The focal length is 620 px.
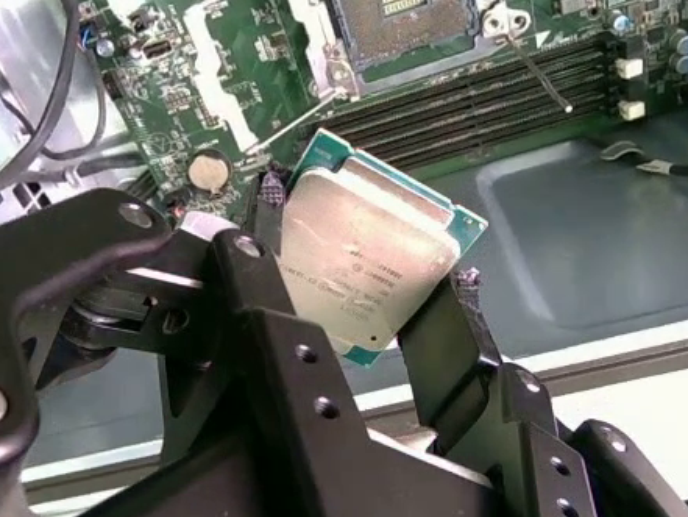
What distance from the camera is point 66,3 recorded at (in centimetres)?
25.7

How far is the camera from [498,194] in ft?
0.98

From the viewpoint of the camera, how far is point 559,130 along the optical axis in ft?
1.01

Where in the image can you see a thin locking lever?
(542, 75)

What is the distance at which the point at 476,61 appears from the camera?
28.9 centimetres

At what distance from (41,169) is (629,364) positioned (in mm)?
291

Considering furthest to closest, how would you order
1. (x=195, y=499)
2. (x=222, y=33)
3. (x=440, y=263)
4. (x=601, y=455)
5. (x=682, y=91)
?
1. (x=682, y=91)
2. (x=222, y=33)
3. (x=440, y=263)
4. (x=601, y=455)
5. (x=195, y=499)

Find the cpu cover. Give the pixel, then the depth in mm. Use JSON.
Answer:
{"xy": [212, 67], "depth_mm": 239}

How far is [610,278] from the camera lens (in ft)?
0.76

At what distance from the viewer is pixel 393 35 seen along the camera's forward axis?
27.9 centimetres

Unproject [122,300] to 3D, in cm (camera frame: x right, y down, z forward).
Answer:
(-3.8, 0.7, 10.4)

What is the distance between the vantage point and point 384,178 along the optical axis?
14.8 centimetres

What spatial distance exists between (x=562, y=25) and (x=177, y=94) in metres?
0.18

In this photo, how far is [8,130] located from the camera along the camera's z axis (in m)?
0.22

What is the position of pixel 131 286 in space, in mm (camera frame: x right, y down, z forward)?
(-36, 5, 103)

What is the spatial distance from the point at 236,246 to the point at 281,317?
0.03 meters

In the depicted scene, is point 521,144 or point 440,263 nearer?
point 440,263

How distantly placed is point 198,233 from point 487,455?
0.07 metres

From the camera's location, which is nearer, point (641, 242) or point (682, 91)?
point (641, 242)
